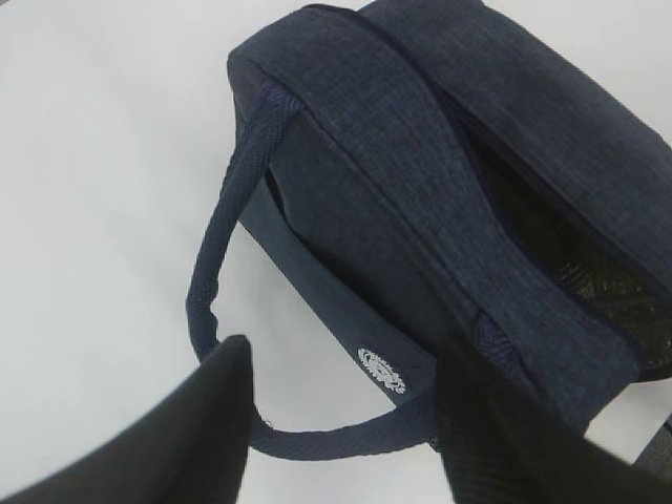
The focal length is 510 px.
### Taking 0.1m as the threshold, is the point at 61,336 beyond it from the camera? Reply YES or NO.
YES

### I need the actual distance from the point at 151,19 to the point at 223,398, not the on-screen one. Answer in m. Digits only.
0.375

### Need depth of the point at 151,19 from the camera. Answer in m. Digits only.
0.393

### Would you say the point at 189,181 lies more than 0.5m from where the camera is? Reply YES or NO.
NO

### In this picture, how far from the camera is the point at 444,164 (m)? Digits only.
0.183

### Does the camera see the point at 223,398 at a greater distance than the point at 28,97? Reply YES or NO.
NO

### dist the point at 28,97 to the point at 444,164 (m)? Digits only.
0.327

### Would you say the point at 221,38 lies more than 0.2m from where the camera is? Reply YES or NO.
YES

